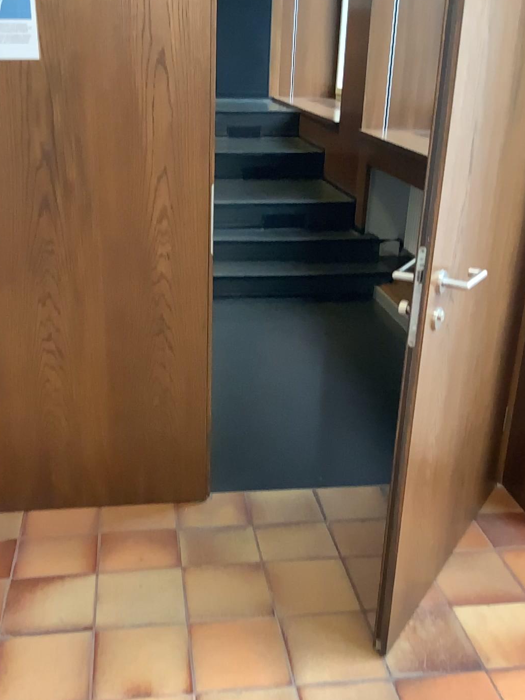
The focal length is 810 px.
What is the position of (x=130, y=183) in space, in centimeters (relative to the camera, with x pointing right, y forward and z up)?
(-39, 238, 49)

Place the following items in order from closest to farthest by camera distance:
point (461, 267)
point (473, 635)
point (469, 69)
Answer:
point (469, 69), point (461, 267), point (473, 635)

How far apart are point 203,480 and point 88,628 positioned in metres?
0.74

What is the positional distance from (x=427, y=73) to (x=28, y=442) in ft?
5.61

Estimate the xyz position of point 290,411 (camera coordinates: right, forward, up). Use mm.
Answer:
(120, 3465, -265)

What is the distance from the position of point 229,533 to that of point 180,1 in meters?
1.61

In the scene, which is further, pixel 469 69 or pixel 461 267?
pixel 461 267

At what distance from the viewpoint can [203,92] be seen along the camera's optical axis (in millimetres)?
2328

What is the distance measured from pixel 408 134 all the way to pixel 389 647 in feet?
4.35

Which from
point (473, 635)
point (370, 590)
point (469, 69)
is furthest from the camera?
point (370, 590)

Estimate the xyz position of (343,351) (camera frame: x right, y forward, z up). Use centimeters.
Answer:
(40, 404, -1)

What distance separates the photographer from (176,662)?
2.05m

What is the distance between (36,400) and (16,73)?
99 centimetres

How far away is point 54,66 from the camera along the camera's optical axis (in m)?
2.23

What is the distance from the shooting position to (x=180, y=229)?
2.45 m

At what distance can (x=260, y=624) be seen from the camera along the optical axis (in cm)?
220

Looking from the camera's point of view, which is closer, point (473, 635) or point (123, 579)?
point (473, 635)

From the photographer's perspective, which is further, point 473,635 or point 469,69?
point 473,635

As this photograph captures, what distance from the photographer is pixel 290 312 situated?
182 inches

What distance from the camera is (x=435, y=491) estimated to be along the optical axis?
7.27 feet

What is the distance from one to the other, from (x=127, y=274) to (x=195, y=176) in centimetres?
37

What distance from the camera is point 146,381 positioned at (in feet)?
8.62

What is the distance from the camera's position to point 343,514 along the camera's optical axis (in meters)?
2.77
